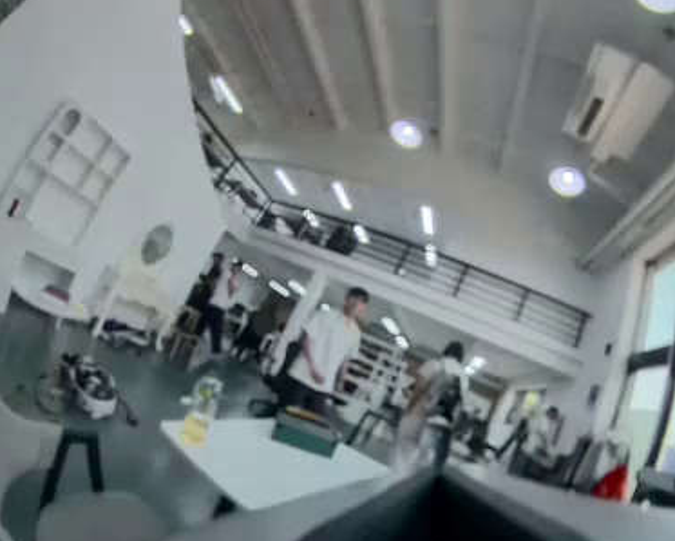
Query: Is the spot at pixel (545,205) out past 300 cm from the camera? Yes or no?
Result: Yes.
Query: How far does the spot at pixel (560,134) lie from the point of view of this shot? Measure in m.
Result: It's roughly 3.592 m from the lens.
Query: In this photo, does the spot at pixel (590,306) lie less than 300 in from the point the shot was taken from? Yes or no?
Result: Yes.
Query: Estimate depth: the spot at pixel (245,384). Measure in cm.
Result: The depth is 406.7 cm.
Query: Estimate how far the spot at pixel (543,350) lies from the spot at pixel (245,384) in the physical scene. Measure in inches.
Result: 192.2 in
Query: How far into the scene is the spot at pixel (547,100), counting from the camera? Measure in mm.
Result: Maybe 3361 mm.
